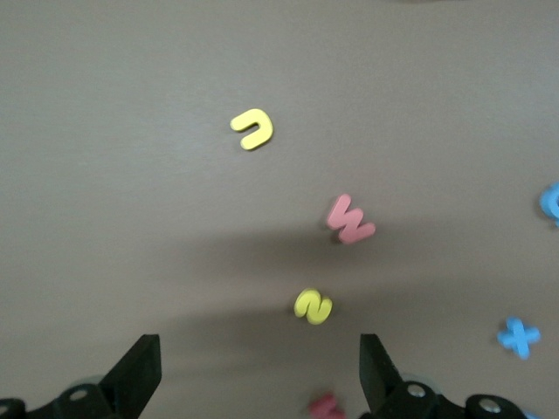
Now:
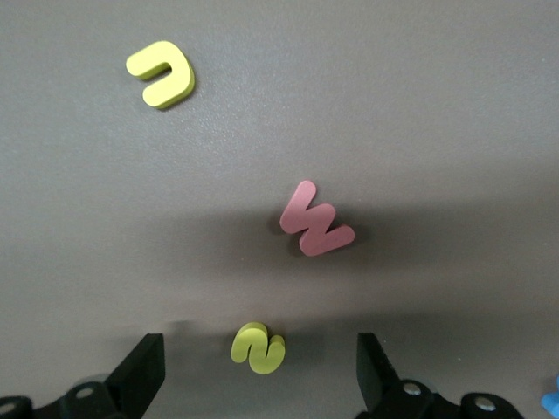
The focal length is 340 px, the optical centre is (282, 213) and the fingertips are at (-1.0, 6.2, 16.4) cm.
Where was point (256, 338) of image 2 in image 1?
[313, 297]
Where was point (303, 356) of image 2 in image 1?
[343, 310]
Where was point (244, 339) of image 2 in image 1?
[304, 298]
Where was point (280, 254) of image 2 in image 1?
[326, 243]
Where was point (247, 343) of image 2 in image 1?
[307, 301]
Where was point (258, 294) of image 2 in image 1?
[312, 270]
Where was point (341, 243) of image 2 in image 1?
[367, 234]
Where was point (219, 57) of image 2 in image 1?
[288, 116]
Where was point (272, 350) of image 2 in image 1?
[323, 306]
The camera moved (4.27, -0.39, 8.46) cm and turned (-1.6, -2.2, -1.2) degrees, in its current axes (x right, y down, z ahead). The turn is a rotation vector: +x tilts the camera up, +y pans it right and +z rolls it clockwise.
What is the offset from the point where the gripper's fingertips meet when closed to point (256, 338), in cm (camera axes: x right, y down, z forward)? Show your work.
Same point in image 1: (313, 297)
Lens distortion: small
With the camera's turn undone = (313, 297) rotated by (1.6, 2.2, 1.2) degrees = (324, 288)
Disparity in x = 324 − 256 = 68 px
Pixels from centre = 324 − 282 = 42 px
Depth = (focal length × move right − pixels from centre × move ahead) / disparity = (340 × 4.27 − 42 × 8.46) / 68 = (1451.8 − 355.32) / 68 = 1096.48 / 68 = 16.1 cm
Right of the camera = (x − centre x) × depth / focal length = (256 − 282) × 16.1 / 340 = -1.2 cm
Down from the camera = (y − centre y) × depth / focal length = (338 − 213) × 16.1 / 340 = 5.9 cm
Offset = (right, down, depth) − fingertips = (-1.2, 5.9, 16.1) − (-1.0, 6.2, 16.4) = (-0.2, -0.3, -0.3) cm
If I closed now, would that point be between the fingertips? yes
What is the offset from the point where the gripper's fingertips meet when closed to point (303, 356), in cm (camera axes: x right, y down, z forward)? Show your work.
Same point in image 1: (343, 310)
Lens distortion: small
With the camera's turn undone = (343, 310) rotated by (1.6, 2.2, 1.2) degrees = (354, 302)
Disparity in y = 302 − 356 = -54 px
Pixels from centre = 302 − 213 = 89 px
Depth = (focal length × move down − pixels from centre × move ahead) / disparity = (340 × (-0.39) − 89 × 8.46) / (-54) = (-132.6 − 752.94) / (-54) = -885.54 / (-54) = 16.4 cm
Right of the camera = (x − centre x) × depth / focal length = (303 − 282) × 16.4 / 340 = 1.0 cm
Down from the camera = (y − centre y) × depth / focal length = (356 − 213) × 16.4 / 340 = 6.9 cm
Offset = (right, down, depth) − fingertips = (1.0, 6.9, 16.4) − (-1.0, 6.2, 16.4) = (2.0, 0.7, 0.0) cm
If I closed now, would that point be between the fingertips? maybe
